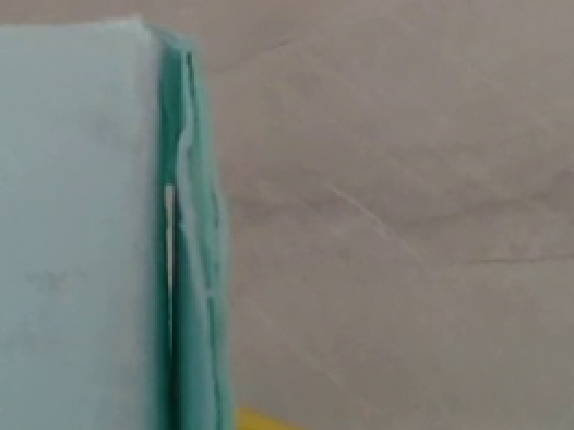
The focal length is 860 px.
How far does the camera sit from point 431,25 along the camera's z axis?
221 millimetres

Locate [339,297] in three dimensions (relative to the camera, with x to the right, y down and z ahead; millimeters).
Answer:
(11, 19, 203)

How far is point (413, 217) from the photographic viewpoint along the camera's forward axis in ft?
0.680

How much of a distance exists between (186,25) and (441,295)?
95 mm

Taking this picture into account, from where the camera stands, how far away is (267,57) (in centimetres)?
22.2

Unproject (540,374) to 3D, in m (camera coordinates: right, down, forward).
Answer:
(0.052, 0.033, 0.195)

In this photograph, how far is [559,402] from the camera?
19.4 cm

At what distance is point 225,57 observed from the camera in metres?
0.223

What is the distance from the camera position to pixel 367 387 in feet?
0.648

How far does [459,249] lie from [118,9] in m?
0.109

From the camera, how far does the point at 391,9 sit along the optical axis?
0.223 metres

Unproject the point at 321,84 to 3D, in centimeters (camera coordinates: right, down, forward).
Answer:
(0.9, -3.3, 21.9)

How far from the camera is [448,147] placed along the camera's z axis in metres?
0.211

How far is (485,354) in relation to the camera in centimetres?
19.7

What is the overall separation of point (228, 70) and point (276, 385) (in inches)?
3.15
